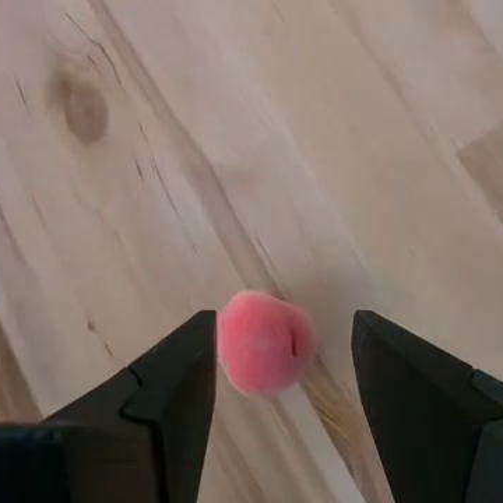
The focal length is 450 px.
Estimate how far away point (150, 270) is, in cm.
17.2
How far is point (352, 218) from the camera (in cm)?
17.1
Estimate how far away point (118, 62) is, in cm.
18.7
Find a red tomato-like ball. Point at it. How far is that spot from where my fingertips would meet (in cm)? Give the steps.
Where the fingertips would meet: pixel (293, 334), depth: about 11.0 cm
Red tomato-like ball: pixel (266, 334), depth: about 14.2 cm
Forward = object depth - fingertip depth = 14.2 - 11.0 = 3.2 cm
Right of the fingertips: about -0.6 cm
Down from the fingertips: about 0.6 cm
Straight-line distance = sqrt(forward^2 + right^2 + down^2) = sqrt(3.2^2 + (-0.6)^2 + 0.6^2) = 3.3 cm
